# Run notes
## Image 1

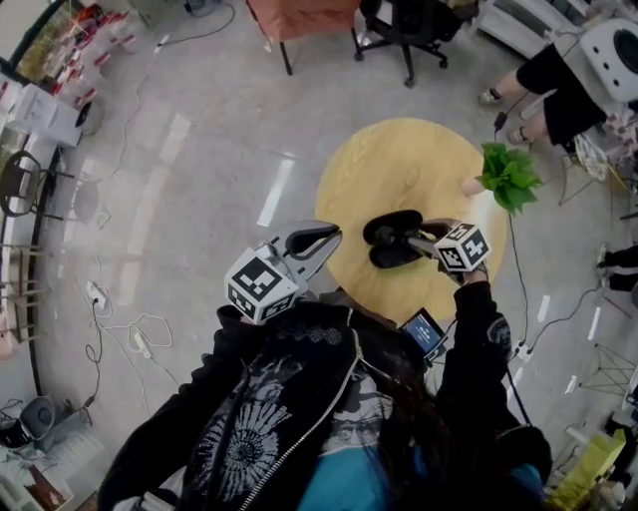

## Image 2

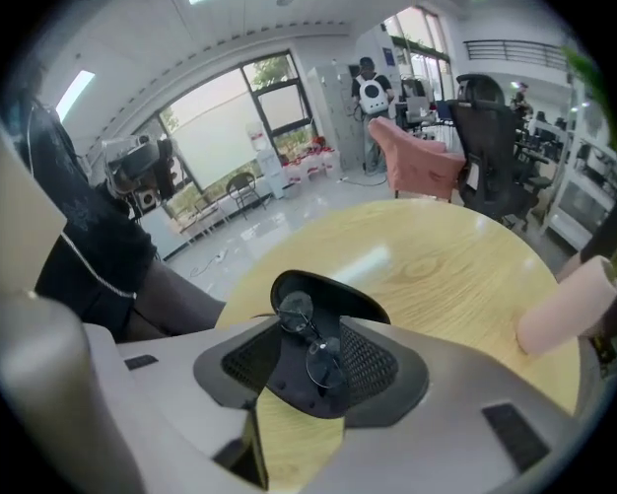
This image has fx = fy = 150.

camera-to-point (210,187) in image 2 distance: 8.0 ft
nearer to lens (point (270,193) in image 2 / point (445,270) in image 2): point (445,270) in image 2
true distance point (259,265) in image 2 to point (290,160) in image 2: 9.6 ft
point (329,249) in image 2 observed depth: 0.9 ft
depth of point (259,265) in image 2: 1.0 ft
